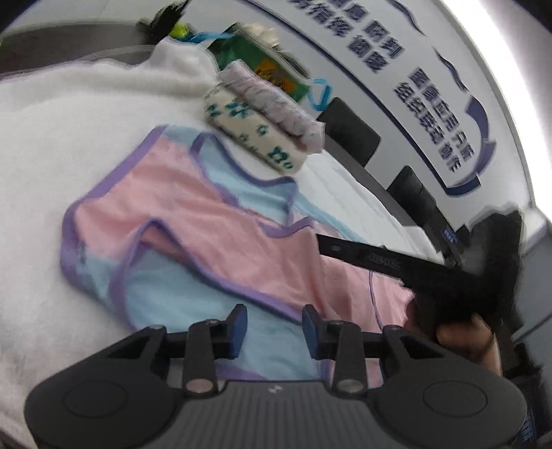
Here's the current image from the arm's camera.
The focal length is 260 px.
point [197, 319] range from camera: 0.14 meters.
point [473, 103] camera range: 1.93 meters.
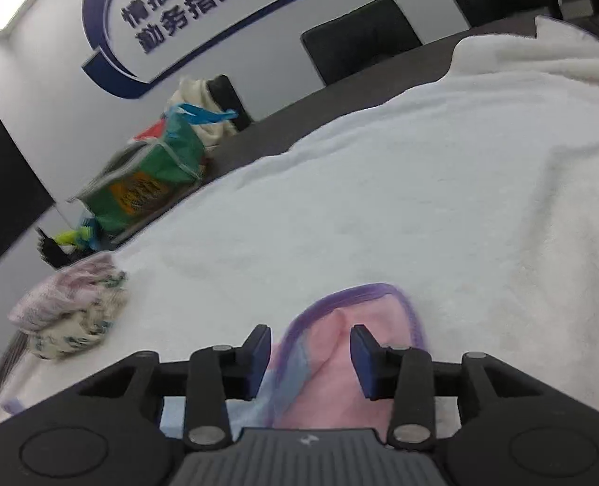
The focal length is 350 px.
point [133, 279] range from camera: 0.46 meters.
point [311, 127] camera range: 0.61 meters.
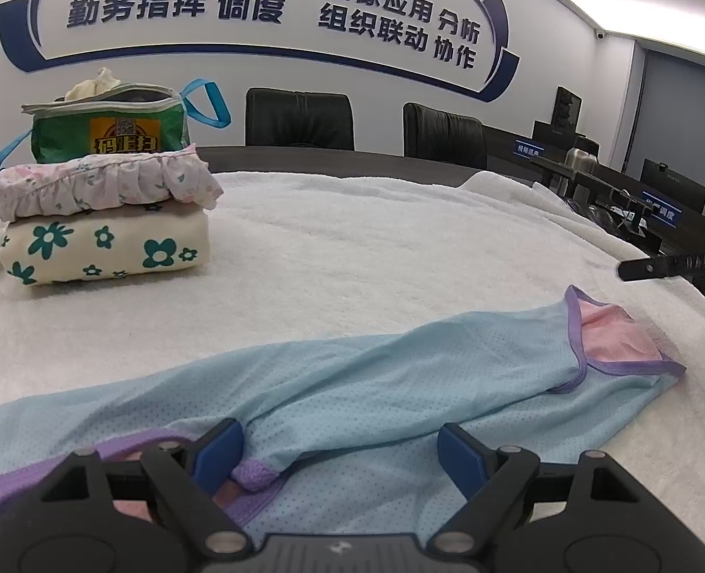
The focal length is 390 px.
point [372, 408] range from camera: 0.15 meters.
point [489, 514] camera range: 0.06 meters.
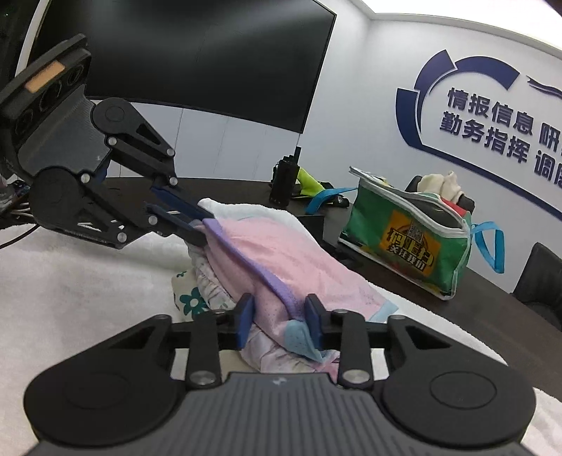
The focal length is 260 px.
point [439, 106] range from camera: 1.87 meters.
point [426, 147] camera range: 2.03 meters.
